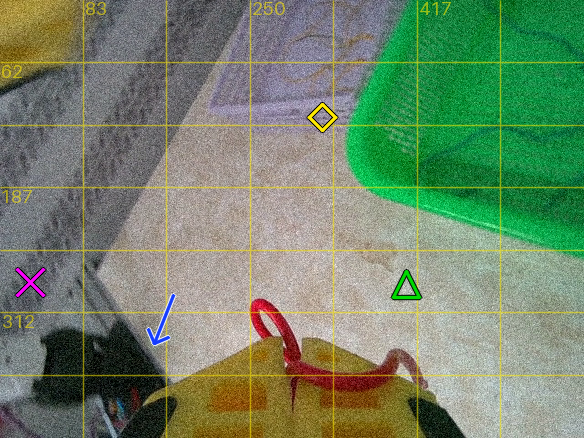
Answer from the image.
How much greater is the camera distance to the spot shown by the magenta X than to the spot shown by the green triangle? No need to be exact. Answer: 34 centimeters.
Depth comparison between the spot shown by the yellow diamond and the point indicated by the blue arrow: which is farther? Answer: The point indicated by the blue arrow.
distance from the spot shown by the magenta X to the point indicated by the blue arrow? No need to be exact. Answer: 35 centimeters.
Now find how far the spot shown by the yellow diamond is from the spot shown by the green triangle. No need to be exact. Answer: 22 centimeters.
